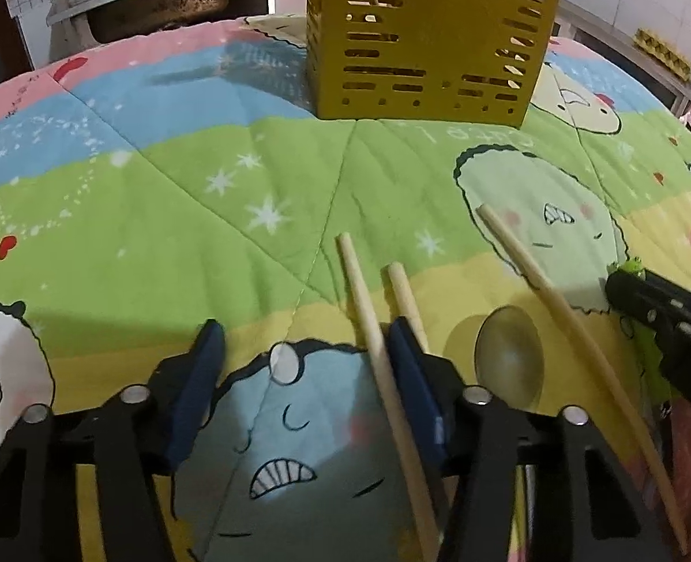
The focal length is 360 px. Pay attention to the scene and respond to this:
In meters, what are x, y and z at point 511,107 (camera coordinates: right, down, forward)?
(0.119, -0.114, 0.206)

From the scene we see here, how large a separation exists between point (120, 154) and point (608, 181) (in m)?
0.312

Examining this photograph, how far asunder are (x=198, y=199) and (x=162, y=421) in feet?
0.363

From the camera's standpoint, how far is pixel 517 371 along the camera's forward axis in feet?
0.370

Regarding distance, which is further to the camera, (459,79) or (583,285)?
(459,79)

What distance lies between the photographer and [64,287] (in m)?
0.116

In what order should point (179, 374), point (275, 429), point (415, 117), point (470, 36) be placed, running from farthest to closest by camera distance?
point (415, 117), point (470, 36), point (275, 429), point (179, 374)

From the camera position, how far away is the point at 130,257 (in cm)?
12.8

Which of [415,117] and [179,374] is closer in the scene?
[179,374]

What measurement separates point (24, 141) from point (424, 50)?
273mm

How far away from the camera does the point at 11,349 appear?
0.315 feet

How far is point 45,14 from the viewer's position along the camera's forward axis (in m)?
0.650

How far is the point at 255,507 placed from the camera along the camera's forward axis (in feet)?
0.293

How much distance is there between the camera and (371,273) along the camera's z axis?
137mm

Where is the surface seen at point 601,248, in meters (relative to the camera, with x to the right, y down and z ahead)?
(0.142, -0.012, 0.158)

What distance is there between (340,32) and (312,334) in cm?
15.0

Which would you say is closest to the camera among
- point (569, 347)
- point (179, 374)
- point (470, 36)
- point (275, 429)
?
point (179, 374)

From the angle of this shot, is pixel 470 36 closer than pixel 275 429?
No

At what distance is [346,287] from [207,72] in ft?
0.627

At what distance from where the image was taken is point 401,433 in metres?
0.104

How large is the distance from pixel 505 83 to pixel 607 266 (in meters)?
0.130

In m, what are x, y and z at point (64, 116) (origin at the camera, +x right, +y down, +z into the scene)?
(-0.197, -0.112, 0.174)

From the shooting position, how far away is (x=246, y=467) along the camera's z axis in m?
0.096
